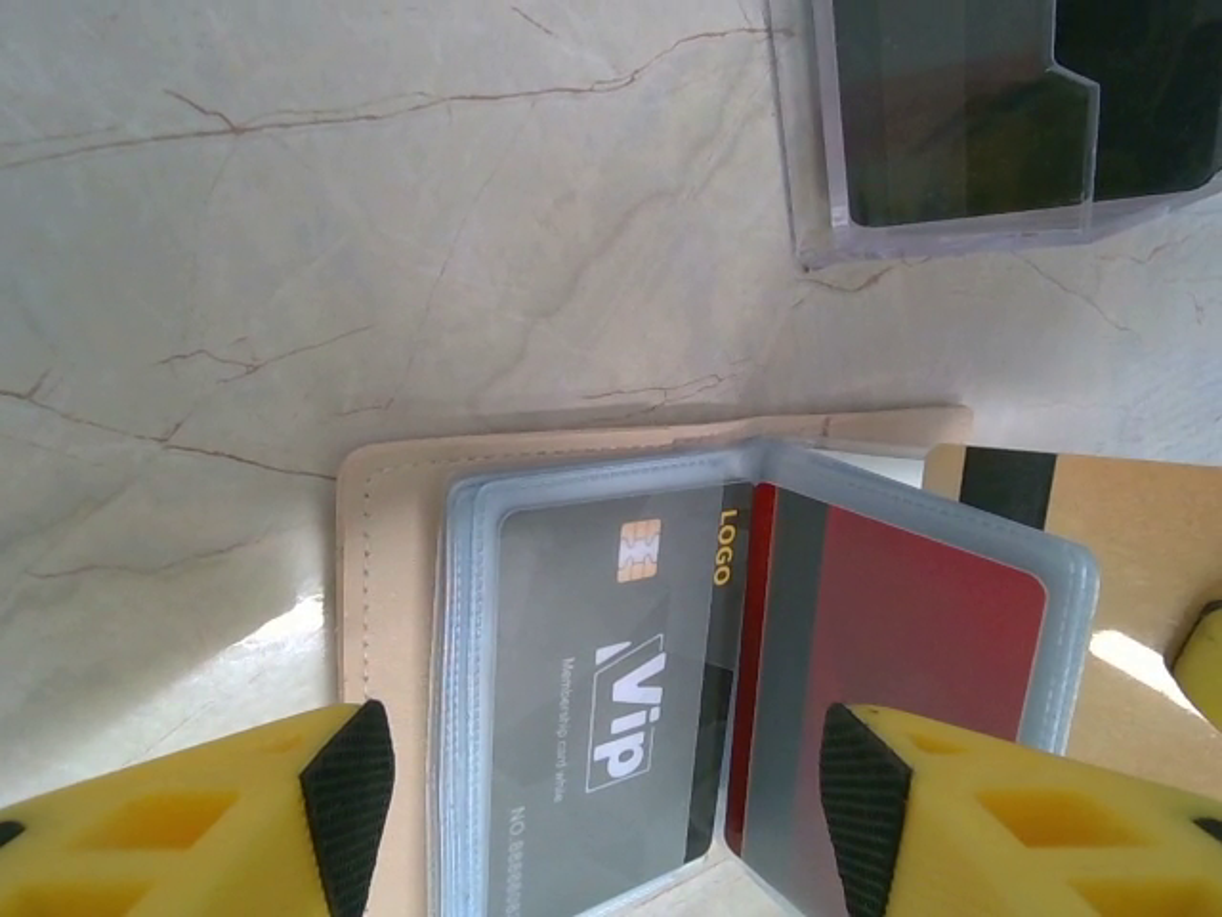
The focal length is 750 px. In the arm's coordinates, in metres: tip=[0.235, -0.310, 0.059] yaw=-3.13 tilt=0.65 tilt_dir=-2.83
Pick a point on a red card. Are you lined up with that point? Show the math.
Red card: pixel (888, 640)
Where the gripper would land if it went straight down: (475, 632)
Offset right in the picture ≈ 0.058 m
Offset up in the picture ≈ -0.005 m
Picture right, in the arm's axes = (cos(yaw), sin(yaw)) = (cos(-3.13), sin(-3.13)) = (-1.000, -0.012)
Picture up, in the arm's axes = (-sin(yaw), cos(yaw)) = (0.012, -1.000)
Move = offset right * picture right + offset up * picture up = 0.058 * (-1.000, -0.012) + (-0.005) * (0.012, -1.000) = (-0.058, 0.004) m
Goal = tip + move = (0.235, -0.310) + (-0.058, 0.004) = (0.177, -0.306) m
Distance to move = sqrt((-0.058)^2 + 0.004^2) = 0.058 m
Lined up (within 0.02 m)? 0.058 >= 0.02, so no
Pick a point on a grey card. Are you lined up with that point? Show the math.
Grey card: pixel (592, 669)
Where the gripper would land if it went straight down: (475, 632)
Offset right in the picture ≈ 0.021 m
Offset up in the picture ≈ -0.012 m
Picture right, in the arm's axes = (cos(yaw), sin(yaw)) = (cos(-3.13), sin(-3.13)) = (-1.000, -0.012)
Picture up, in the arm's axes = (-sin(yaw), cos(yaw)) = (0.012, -1.000)
Move = offset right * picture right + offset up * picture up = 0.021 * (-1.000, -0.012) + (-0.012) * (0.012, -1.000) = (-0.021, 0.012) m
Goal = tip + move = (0.235, -0.310) + (-0.021, 0.012) = (0.214, -0.298) m
Distance to move = sqrt((-0.021)^2 + 0.012^2) = 0.024 m
Lined up (within 0.02 m)? 0.024 >= 0.02, so no
